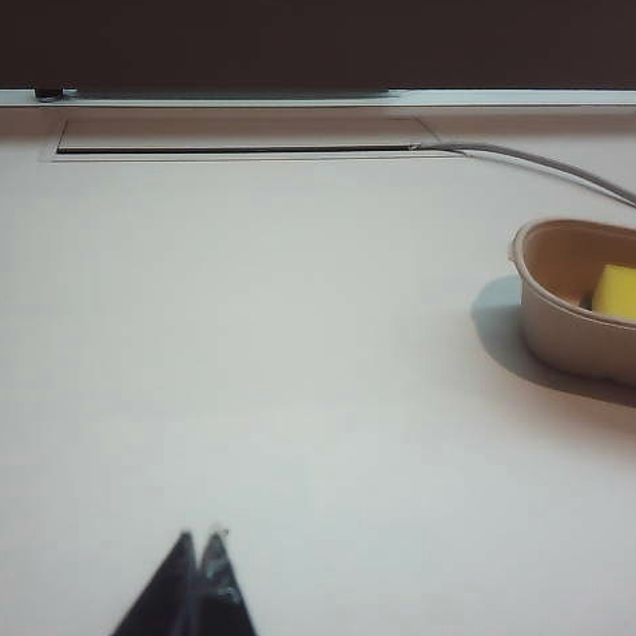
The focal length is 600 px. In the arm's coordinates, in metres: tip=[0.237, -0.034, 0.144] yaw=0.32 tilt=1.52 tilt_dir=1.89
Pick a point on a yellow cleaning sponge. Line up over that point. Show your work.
Yellow cleaning sponge: pixel (633, 294)
Going straight down, the gripper lands: below the picture
Gap right in the picture: about 0.210 m
Gap up in the picture: about 0.226 m
Picture right, in the arm's axes = (cos(yaw), sin(yaw)) = (cos(0.32), sin(0.32)) = (0.949, 0.315)
Picture up, in the arm's axes = (-sin(yaw), cos(yaw)) = (-0.315, 0.949)
Move = gap right * picture right + gap up * picture up = 0.210 * (0.949, 0.315) + 0.226 * (-0.315, 0.949) = (0.128, 0.281) m
Goal = tip + move = (0.237, -0.034) + (0.128, 0.281) = (0.365, 0.247) m
Distance to move = sqrt(0.128^2 + 0.281^2) = 0.309 m
Already lined up (within 0.02 m)? 0.309 >= 0.02, so no
